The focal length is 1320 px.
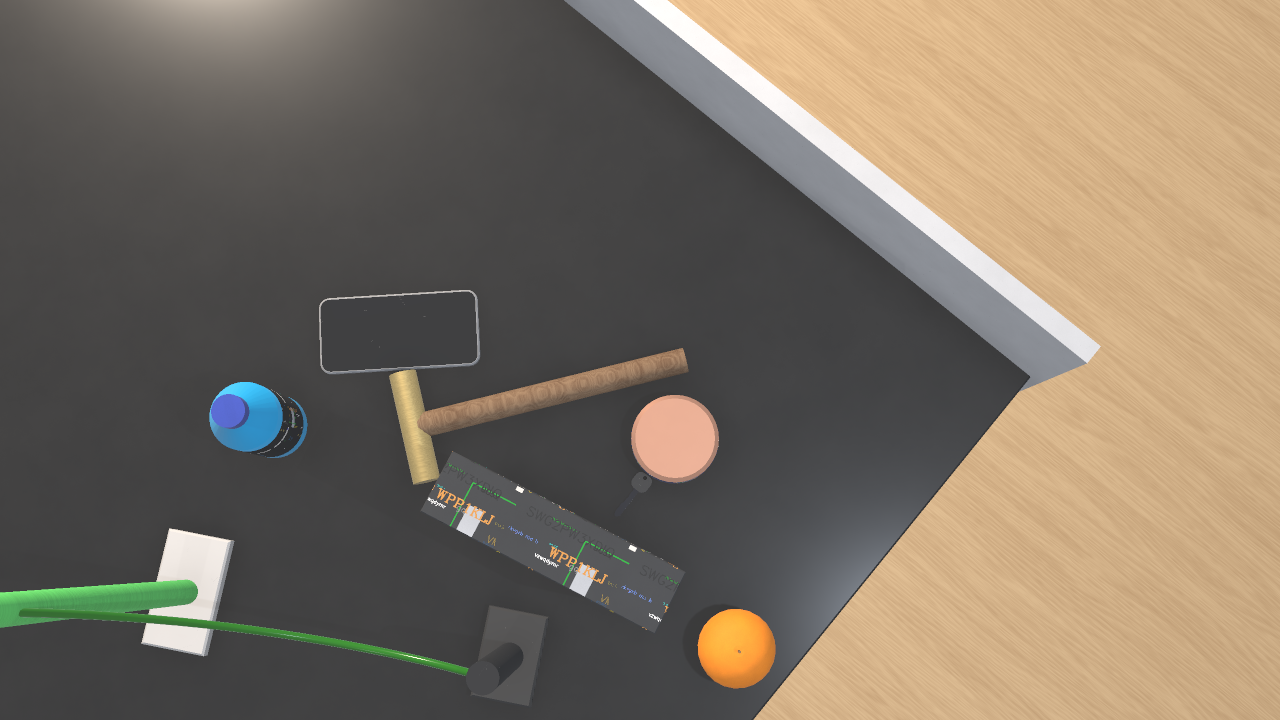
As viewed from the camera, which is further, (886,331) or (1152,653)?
(1152,653)

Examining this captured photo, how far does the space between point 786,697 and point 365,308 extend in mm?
1061

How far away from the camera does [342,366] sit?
1312mm

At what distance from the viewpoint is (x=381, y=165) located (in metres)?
1.35

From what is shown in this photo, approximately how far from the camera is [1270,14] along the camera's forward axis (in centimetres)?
220.8

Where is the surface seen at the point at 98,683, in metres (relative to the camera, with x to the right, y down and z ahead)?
(-0.525, 0.314, 1.278)

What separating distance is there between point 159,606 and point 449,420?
31.2 cm

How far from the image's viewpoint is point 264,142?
135.4 cm

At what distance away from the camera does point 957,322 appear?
1324 millimetres

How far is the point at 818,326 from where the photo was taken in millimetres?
1324

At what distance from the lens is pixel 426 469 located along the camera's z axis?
4.199 ft

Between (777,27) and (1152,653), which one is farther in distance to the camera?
(777,27)

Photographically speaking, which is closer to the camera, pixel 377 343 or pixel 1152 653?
pixel 377 343

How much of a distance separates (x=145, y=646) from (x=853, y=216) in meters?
0.81

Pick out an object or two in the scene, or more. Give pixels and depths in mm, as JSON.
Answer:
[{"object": "box", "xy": [554, 542], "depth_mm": 994}, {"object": "bottle", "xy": [257, 420], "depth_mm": 1189}]

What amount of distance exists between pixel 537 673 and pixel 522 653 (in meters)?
0.03

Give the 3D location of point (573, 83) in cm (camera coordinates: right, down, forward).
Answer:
(-6.9, -28.5, 136.1)

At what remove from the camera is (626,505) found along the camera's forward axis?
1297 millimetres
